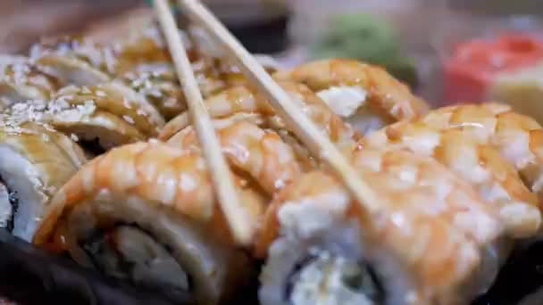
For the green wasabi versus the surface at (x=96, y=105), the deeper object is the green wasabi.
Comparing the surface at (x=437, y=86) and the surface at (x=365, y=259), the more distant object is the surface at (x=437, y=86).
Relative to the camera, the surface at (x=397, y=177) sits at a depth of 7 in.
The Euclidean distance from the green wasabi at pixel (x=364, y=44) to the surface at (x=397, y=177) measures 7 in.
